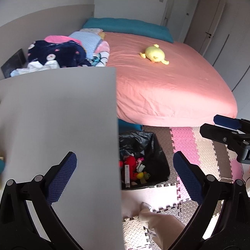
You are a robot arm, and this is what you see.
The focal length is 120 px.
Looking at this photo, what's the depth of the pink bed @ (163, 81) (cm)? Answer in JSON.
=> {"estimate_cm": 77.8}
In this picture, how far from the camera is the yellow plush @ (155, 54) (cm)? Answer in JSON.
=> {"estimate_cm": 85.1}
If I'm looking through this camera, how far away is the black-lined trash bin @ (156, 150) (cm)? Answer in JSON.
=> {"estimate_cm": 78.0}
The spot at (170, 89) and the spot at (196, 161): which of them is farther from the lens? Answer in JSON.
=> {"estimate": "spot at (196, 161)"}
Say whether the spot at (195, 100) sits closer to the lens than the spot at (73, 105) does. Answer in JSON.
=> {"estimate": false}
